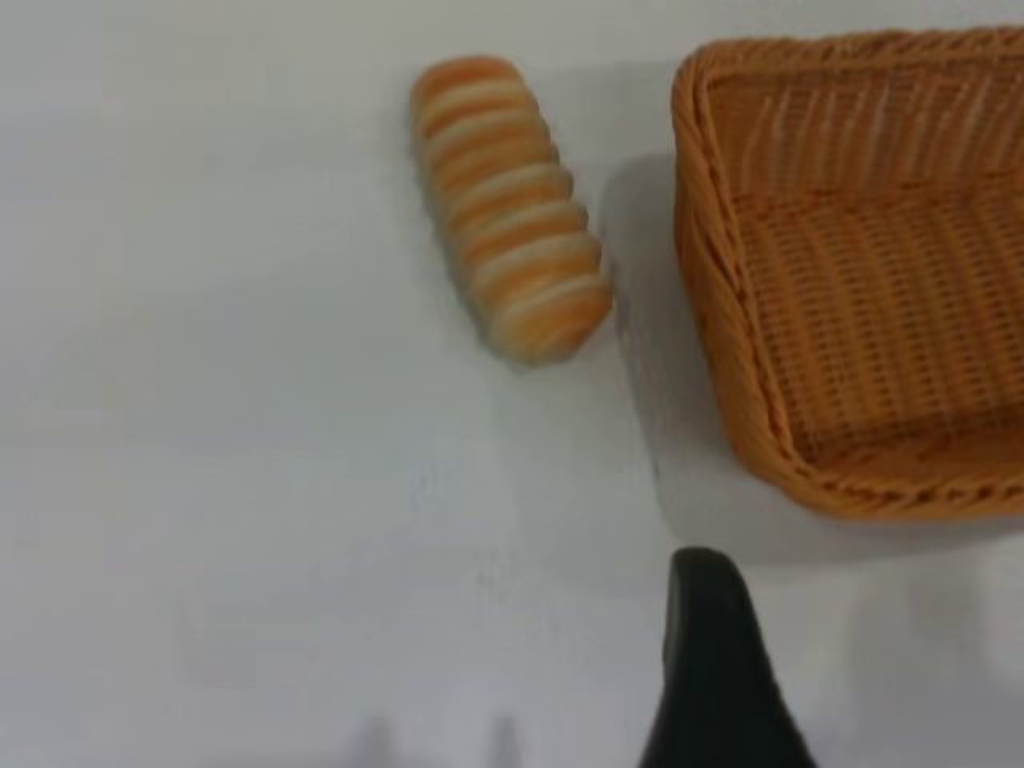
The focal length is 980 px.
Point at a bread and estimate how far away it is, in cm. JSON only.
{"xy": [524, 248], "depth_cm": 41.7}
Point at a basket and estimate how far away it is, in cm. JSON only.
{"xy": [852, 167], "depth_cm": 47.6}
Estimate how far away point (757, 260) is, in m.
0.470
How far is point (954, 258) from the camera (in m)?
0.486
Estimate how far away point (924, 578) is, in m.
0.434
